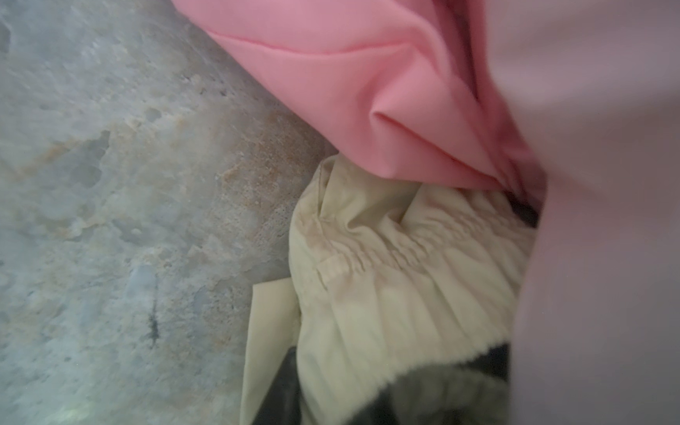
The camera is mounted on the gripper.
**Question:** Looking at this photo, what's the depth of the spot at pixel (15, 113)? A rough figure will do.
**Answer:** That's 8 cm.

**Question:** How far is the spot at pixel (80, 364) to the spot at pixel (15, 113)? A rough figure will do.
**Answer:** Approximately 8 cm.

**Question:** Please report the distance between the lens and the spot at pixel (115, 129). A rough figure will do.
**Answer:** It's 9 cm away.

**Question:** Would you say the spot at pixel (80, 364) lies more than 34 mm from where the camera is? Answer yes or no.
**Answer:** yes

